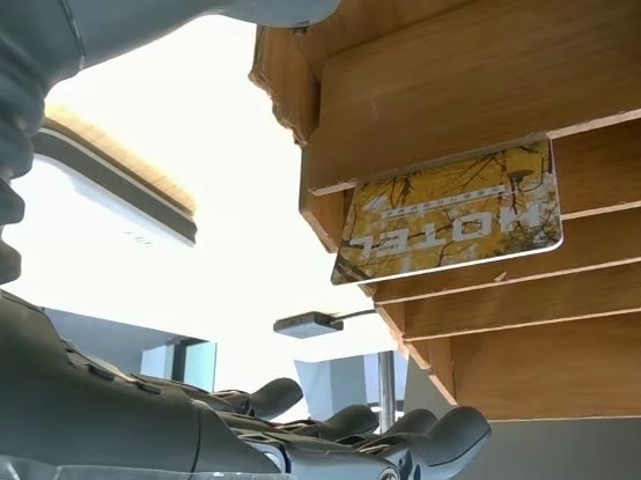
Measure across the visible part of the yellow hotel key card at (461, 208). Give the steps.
Actual span ≈ 5.6 cm
Opposite edges: (343, 230), (556, 192)
Apparent span = sqrt((556 - 343)^2 + (230 - 192)^2) = 216 px
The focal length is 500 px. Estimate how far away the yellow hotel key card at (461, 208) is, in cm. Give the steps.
Distance from the camera = focal length * actual span / apparent span = 500 * 5.6 / 216 = 13.0 cm
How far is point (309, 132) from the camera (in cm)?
16.8
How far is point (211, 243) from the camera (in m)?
0.400
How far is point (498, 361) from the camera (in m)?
0.241
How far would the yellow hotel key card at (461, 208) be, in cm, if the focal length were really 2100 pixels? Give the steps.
Distance from the camera = focal length * actual span / apparent span = 2100 * 5.6 / 216 = 54.4 cm
